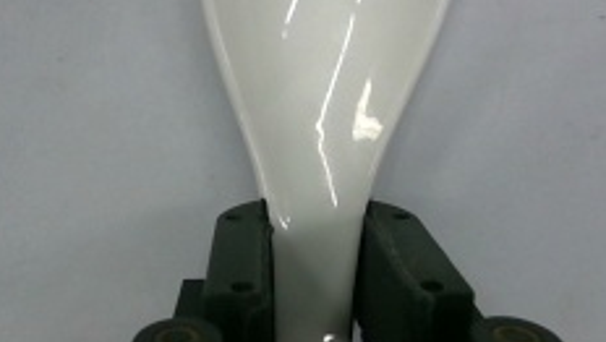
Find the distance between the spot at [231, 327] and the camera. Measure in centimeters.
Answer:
Approx. 6.8 centimeters.
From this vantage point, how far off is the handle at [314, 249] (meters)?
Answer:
Approx. 0.085 meters.
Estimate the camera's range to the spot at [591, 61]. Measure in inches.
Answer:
Approx. 4.4 inches.
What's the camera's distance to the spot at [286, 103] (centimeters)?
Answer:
Approx. 8.3 centimeters.
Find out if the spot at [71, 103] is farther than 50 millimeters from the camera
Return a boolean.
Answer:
True
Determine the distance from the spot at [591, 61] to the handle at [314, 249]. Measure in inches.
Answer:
Approx. 2.6 inches.
